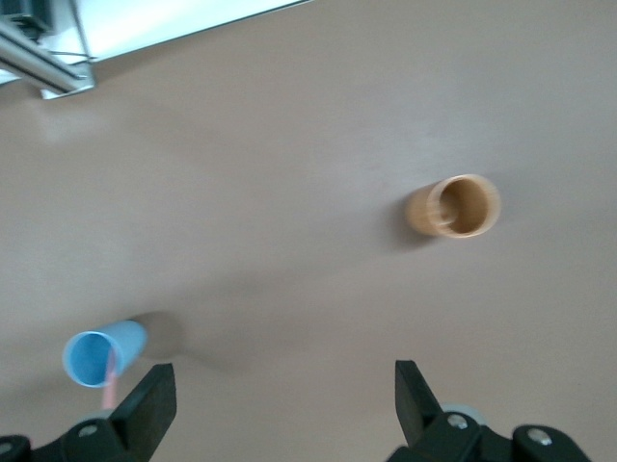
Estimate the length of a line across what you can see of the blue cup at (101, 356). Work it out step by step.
Real size ≈ 11.4 cm
Endpoints: (64, 367), (144, 344)
Size in the image = √((144 − 64)² + (367 − 344)²) = 83 px
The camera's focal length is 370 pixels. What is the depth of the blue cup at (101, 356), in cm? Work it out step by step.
Depth = focal length × real size / size in the image = 370 × 11.4 / 83 = 50.8 cm
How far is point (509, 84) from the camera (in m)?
0.57
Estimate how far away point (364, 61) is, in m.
0.57
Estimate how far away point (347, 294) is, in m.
0.59
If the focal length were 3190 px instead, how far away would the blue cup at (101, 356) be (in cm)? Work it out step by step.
Depth = focal length × real size / size in the image = 3190 × 11.4 / 83 = 438.1 cm
